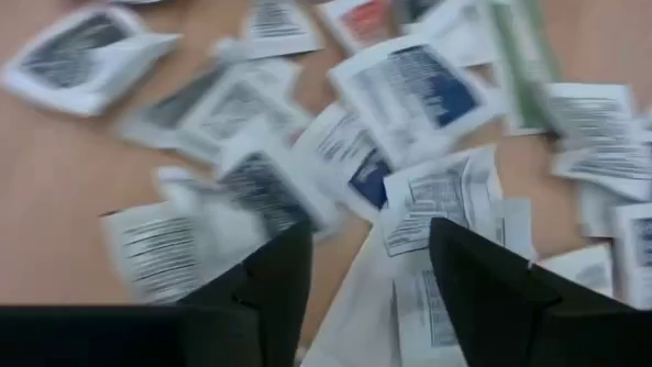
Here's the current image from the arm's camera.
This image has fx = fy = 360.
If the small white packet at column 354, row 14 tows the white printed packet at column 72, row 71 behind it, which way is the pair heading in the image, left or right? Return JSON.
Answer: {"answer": "right"}
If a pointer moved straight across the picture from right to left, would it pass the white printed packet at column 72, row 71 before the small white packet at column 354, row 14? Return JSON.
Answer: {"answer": "no"}
